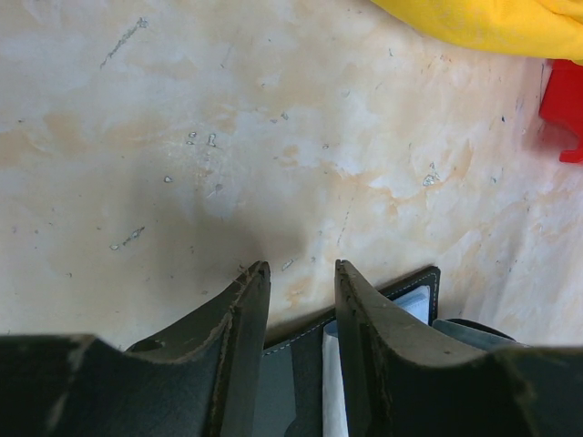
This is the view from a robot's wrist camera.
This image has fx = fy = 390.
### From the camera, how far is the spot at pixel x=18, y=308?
approximately 111 mm

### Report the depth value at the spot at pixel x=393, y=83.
approximately 163 mm

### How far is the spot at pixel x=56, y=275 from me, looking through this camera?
approximately 114 mm

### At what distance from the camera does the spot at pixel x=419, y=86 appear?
approximately 171 mm

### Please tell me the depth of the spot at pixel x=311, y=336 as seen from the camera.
approximately 167 mm

